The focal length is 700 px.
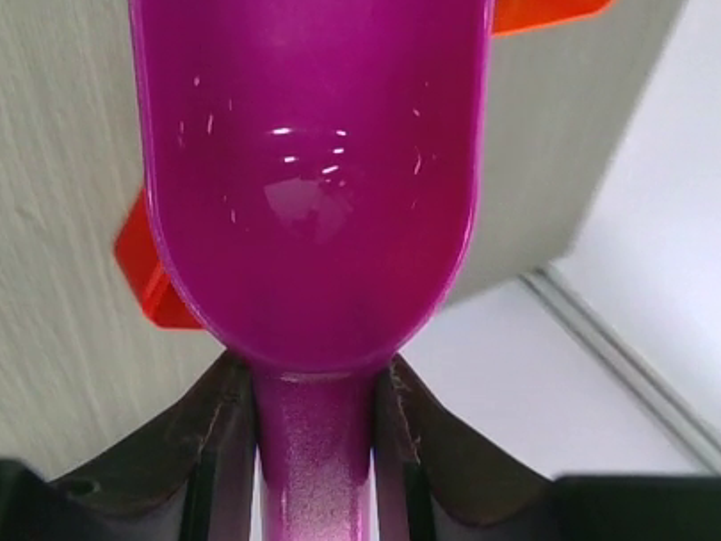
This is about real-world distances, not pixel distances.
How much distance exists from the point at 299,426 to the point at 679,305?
683 mm

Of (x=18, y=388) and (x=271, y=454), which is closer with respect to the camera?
(x=271, y=454)

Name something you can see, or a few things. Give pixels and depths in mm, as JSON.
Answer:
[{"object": "magenta scoop", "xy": [310, 79], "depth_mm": 133}]

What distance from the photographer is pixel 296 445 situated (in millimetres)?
129

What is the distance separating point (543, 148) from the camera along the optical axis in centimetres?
63.8

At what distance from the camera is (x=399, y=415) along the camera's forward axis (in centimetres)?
10.0

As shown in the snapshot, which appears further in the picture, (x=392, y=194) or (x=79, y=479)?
(x=392, y=194)

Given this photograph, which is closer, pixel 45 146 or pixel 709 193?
pixel 45 146

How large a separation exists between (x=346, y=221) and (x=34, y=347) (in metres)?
0.386

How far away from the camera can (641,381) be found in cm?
76.6

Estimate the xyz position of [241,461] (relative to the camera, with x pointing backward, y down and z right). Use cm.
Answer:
(-10.1, 2.8, -1.8)

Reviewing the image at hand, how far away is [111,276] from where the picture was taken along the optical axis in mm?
449

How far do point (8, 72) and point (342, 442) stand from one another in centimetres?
28.2

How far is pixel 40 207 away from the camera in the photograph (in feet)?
1.255

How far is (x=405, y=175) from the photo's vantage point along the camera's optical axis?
139 mm

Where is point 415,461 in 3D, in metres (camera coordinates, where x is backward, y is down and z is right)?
(-0.083, 0.023, 0.006)

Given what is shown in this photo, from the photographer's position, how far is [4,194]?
0.365 m

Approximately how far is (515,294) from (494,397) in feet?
0.505
